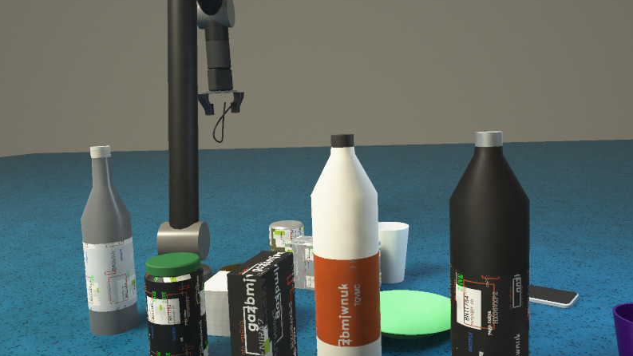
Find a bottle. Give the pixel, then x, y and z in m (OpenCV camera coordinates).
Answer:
(489, 263), at (0.190, 0.094, 0.577)

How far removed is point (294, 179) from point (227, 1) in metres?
1.525

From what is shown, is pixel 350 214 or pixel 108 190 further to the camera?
pixel 108 190

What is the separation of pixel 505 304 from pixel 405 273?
519 millimetres

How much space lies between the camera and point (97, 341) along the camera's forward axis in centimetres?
81.1

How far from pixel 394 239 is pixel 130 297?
49.2 centimetres

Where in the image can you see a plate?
(413,314)

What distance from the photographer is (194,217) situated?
3.393ft

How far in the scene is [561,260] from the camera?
1149 mm

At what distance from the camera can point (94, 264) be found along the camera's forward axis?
0.817 m

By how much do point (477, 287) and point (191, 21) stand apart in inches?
30.31

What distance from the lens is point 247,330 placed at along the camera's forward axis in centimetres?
51.9

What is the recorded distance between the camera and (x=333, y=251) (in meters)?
0.663

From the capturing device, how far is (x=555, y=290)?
3.090 ft

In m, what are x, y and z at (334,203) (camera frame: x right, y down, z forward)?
(0.022, 0.033, 0.654)

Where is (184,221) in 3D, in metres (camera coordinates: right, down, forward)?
(-0.260, 0.086, 1.022)

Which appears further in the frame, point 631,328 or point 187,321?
point 187,321

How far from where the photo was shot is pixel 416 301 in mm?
900
